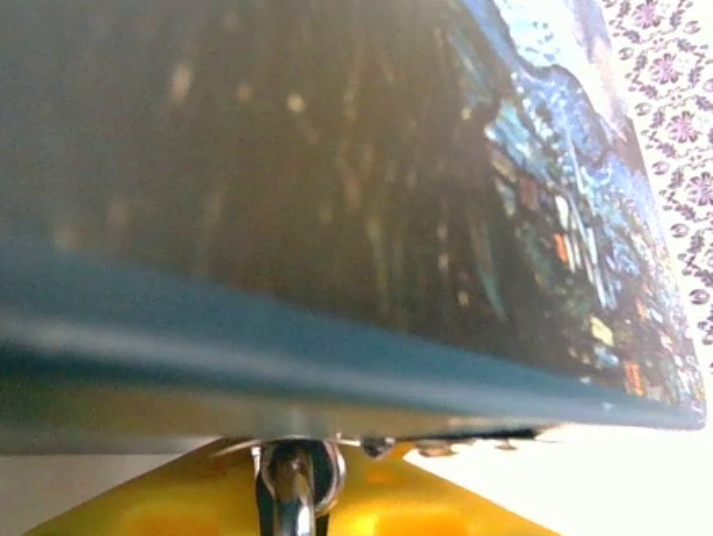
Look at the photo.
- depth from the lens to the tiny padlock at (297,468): 65 mm.
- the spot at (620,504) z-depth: 350 mm.
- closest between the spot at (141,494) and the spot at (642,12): The spot at (141,494).
